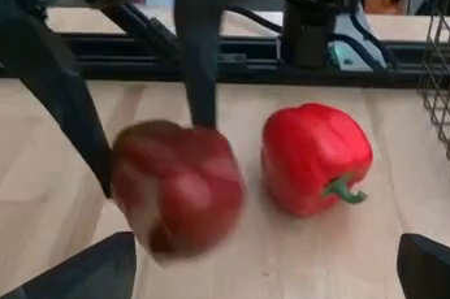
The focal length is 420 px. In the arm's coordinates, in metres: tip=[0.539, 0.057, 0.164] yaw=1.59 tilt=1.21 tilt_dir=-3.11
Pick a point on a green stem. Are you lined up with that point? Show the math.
Green stem: at (338, 185)
Spot straight below the gripper: below the image
Gap right in the image: about 0.063 m
Gap up in the image: about 0.150 m
Image right, in the arm's axes = (cos(yaw), sin(yaw)) = (cos(1.59), sin(1.59)) = (-0.019, 1.000)
Image up, in the arm's axes = (-sin(yaw), cos(yaw)) = (-1.000, -0.019)
Move = gap right * image right + gap up * image up = 0.063 * (-0.019, 1.000) + 0.150 * (-1.000, -0.019) = (-0.151, 0.060) m
Goal = tip + move = (0.539, 0.057) + (-0.151, 0.060) = (0.388, 0.117) m
Distance to move = sqrt((-0.151)^2 + 0.060^2) = 0.162 m
Lined up (within 0.02 m)? 0.162 >= 0.02, so no
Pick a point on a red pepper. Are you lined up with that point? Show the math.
Red pepper: at (315, 142)
Spot straight below the gripper: below the image
Gap right in the image: about 0.046 m
Gap up in the image: about 0.166 m
Image right, in the arm's axes = (cos(yaw), sin(yaw)) = (cos(1.59), sin(1.59)) = (-0.019, 1.000)
Image up, in the arm's axes = (-sin(yaw), cos(yaw)) = (-1.000, -0.019)
Move = gap right * image right + gap up * image up = 0.046 * (-0.019, 1.000) + 0.166 * (-1.000, -0.019) = (-0.167, 0.043) m
Goal = tip + move = (0.539, 0.057) + (-0.167, 0.043) = (0.372, 0.100) m
Distance to move = sqrt((-0.167)^2 + 0.043^2) = 0.172 m
Lined up (within 0.02 m)? 0.172 >= 0.02, so no
